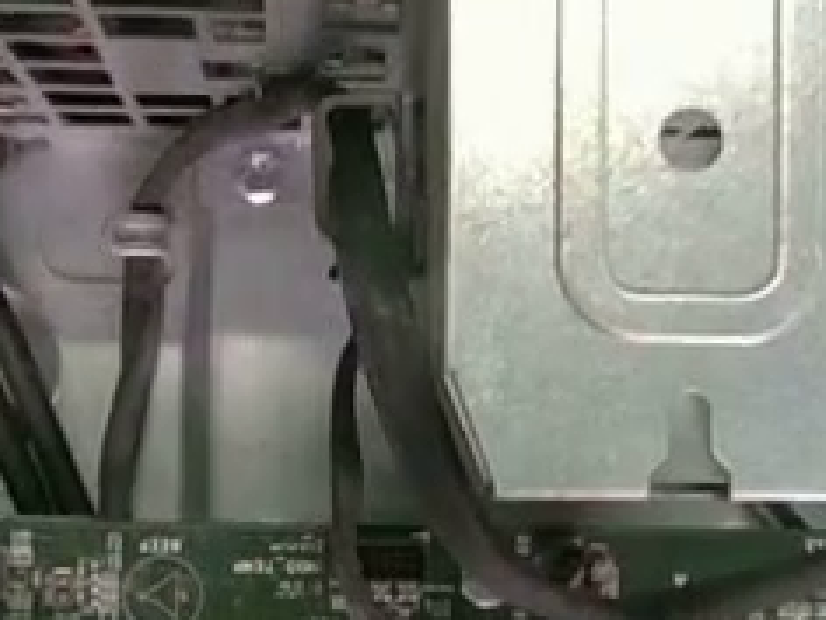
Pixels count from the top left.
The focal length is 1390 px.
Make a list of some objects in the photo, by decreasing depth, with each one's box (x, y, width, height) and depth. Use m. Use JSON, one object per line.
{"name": "silver metal bracket", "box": [108, 210, 64, 56], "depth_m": 0.229}
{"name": "black cable", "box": [98, 74, 234, 448], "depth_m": 0.189}

